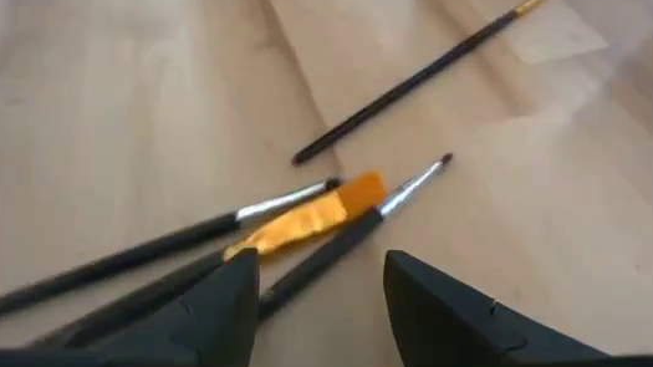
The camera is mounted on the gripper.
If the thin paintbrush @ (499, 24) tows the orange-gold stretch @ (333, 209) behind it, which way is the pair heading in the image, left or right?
right
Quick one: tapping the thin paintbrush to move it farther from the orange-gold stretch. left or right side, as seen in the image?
left
